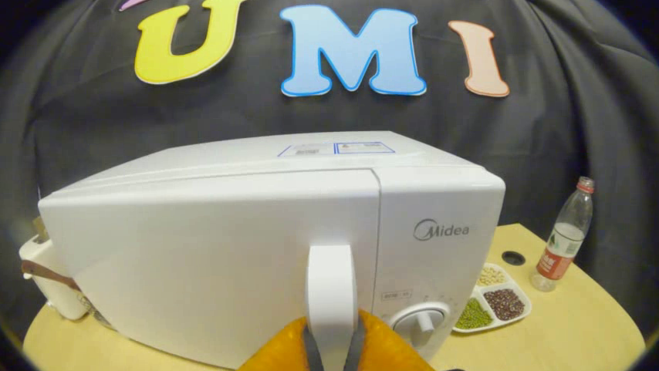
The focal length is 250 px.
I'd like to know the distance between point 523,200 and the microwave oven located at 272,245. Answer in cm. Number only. 81.0
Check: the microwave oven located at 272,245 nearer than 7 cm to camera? no
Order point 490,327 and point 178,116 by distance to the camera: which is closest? point 490,327
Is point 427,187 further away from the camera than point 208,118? no
